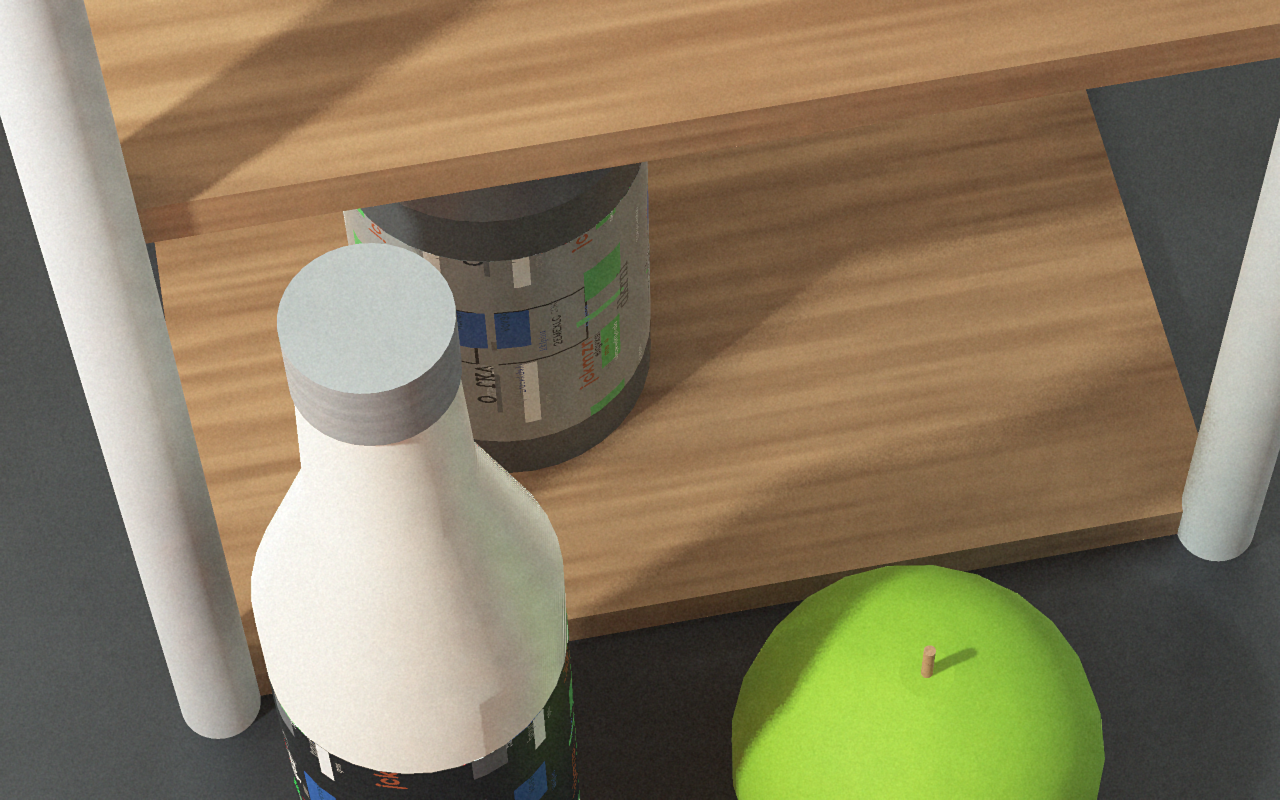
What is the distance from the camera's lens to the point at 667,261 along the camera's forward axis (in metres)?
0.82

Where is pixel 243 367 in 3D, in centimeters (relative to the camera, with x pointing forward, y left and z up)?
(80.4, 9.7, 0.8)

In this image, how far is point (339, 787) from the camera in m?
0.65

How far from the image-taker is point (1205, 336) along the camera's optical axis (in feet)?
2.68

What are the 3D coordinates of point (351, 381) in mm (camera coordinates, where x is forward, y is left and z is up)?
(542, 48, 3)

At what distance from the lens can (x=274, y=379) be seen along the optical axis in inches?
31.56

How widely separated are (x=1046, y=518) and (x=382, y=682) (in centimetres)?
22.6

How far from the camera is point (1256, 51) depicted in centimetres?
62.3

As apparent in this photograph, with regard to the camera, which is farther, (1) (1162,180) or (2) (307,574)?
(1) (1162,180)

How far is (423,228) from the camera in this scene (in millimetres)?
703

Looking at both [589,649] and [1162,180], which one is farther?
[1162,180]

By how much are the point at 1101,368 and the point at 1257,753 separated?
0.339 feet

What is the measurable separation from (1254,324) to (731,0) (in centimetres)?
15.0

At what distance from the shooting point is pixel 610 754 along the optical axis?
29.93 inches

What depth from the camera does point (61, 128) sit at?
1.833ft

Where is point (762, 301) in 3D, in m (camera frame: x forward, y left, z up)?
(0.811, -0.030, 0.024)

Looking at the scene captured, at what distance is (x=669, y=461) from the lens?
788 millimetres

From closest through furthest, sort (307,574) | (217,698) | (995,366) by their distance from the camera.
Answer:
(307,574), (217,698), (995,366)

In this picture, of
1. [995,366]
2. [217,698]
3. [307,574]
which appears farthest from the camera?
[995,366]

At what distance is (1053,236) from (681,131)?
232 millimetres

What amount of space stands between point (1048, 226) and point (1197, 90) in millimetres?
67

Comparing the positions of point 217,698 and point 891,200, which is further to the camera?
point 891,200

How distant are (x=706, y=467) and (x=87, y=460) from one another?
0.499ft
